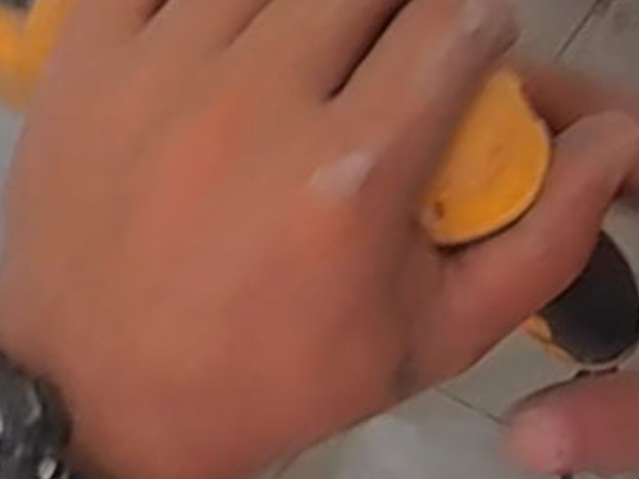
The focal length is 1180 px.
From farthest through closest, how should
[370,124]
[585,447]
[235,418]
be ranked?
[585,447] > [235,418] > [370,124]

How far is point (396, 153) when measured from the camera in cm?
20.7

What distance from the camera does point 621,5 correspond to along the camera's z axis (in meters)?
1.359

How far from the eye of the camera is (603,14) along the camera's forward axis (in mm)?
1391

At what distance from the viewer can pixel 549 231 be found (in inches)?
9.26

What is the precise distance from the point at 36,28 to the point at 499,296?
113 mm

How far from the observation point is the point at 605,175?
0.773 feet

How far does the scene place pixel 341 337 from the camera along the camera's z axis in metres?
0.219

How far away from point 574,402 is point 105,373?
0.373 feet

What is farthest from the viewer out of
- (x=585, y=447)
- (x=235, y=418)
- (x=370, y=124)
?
(x=585, y=447)

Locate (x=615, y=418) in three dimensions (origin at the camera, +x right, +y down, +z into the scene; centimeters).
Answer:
(7.1, 4.3, 27.8)

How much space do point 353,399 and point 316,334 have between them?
0.018 metres

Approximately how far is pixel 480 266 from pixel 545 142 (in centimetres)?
2.9

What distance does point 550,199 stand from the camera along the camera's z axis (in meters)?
0.235

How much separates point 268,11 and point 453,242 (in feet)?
0.199

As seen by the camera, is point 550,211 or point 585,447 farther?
point 585,447

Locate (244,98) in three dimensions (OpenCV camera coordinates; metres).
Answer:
(-0.013, -0.025, 0.211)

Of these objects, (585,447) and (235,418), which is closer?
(235,418)

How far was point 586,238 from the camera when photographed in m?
0.236

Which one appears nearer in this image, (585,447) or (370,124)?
(370,124)

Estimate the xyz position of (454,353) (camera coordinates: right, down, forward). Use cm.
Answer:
(2.7, 2.3, 23.8)

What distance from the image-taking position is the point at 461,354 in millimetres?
239
